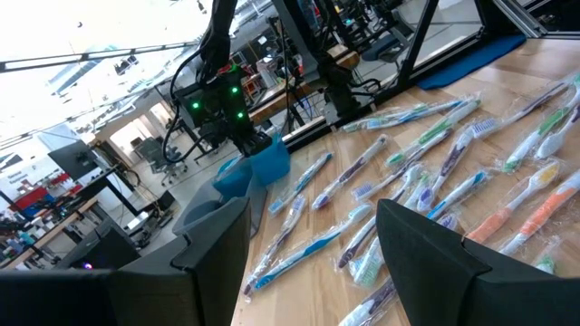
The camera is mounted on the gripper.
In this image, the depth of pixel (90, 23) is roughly 3858 millimeters.
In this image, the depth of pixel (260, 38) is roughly 3993 millimeters.
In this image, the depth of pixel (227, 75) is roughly 557 millimeters.
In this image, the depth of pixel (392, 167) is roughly 407 millimeters.
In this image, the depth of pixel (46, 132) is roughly 3709 millimeters.
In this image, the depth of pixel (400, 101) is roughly 617 millimeters.
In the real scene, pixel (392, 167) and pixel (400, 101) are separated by 266 millimeters, point to point.
